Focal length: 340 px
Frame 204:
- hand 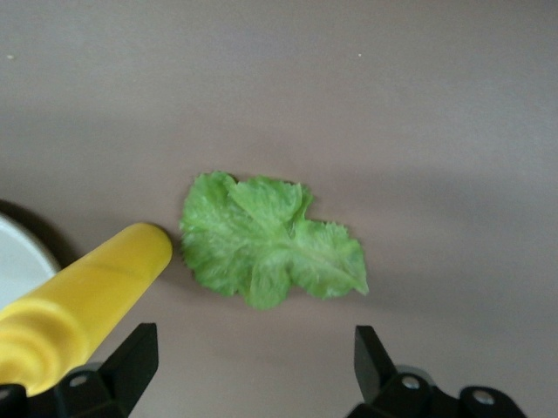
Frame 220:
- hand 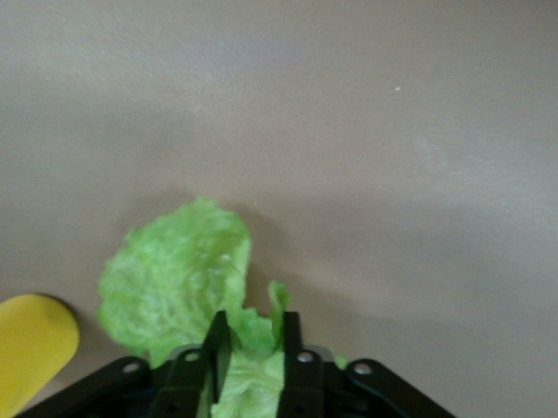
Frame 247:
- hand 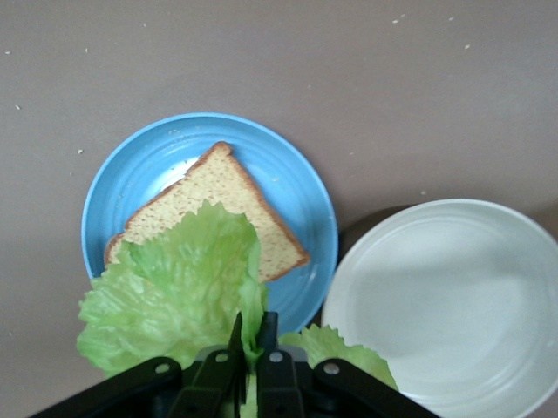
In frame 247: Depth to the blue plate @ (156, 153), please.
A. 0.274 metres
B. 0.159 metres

A. 0.274 metres

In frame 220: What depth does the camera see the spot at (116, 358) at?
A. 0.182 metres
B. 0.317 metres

A. 0.182 metres

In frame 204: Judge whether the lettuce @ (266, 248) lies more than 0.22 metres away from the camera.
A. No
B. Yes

B. Yes

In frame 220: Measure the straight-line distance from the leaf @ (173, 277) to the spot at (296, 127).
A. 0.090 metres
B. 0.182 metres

A. 0.090 metres

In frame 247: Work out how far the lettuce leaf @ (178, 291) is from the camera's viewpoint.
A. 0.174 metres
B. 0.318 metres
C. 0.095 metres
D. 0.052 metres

A. 0.174 metres

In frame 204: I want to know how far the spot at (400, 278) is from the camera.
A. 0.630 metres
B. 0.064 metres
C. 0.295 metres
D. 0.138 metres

C. 0.295 metres

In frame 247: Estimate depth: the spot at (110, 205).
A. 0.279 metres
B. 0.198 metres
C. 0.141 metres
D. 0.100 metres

A. 0.279 metres

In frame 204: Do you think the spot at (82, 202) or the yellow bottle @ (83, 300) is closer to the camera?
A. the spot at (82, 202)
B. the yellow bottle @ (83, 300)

B. the yellow bottle @ (83, 300)

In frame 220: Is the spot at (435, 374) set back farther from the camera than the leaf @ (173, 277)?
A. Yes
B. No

A. Yes

